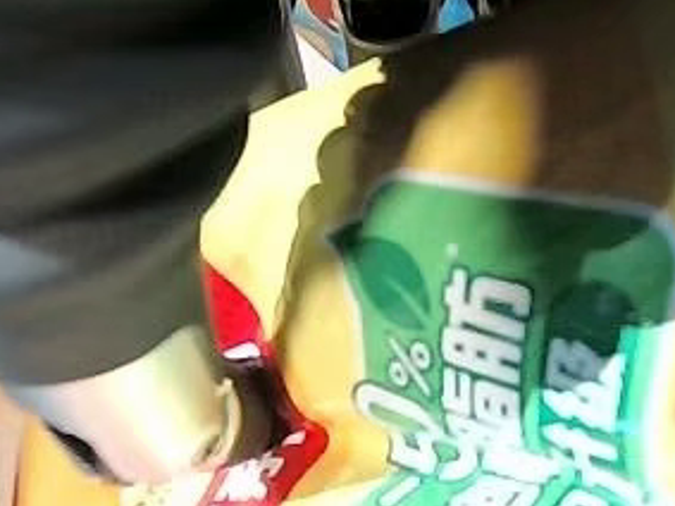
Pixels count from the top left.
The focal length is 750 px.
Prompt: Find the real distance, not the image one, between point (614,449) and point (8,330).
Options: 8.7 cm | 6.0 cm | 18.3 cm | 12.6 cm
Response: 6.0 cm

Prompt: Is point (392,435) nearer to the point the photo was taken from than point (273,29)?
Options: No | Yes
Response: No

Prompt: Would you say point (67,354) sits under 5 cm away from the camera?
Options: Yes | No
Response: No

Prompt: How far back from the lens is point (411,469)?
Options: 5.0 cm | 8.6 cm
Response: 8.6 cm

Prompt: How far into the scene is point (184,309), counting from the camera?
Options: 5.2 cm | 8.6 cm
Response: 8.6 cm

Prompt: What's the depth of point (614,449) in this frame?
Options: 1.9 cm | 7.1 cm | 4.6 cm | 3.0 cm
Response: 7.1 cm

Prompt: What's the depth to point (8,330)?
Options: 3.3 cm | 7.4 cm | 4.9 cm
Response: 7.4 cm

